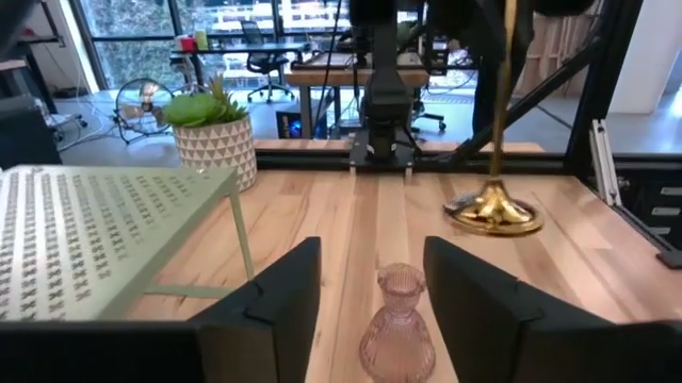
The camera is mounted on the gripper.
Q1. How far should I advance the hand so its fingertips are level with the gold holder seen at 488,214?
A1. 36.2 centimetres

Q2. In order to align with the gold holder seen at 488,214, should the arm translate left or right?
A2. right

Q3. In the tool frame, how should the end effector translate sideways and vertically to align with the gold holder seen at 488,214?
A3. 19.9 centimetres right / 14.1 centimetres down

